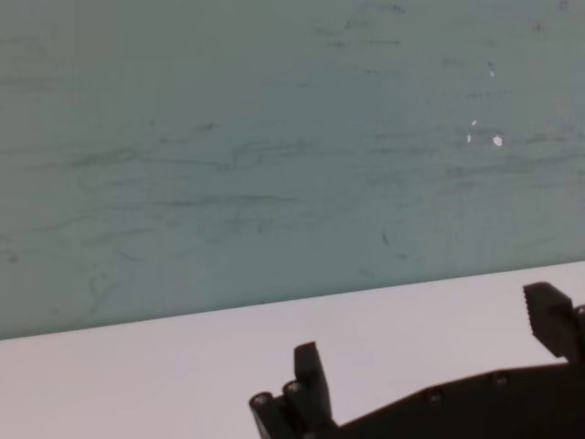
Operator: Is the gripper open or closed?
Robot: The gripper is open, with its two fingers apart.
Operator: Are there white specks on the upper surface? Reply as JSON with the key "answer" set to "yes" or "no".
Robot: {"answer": "yes"}
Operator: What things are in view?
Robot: A scuffed grey-green surface, a plain white surface and a black gripper are in view.
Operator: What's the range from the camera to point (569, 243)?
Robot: 52.5cm
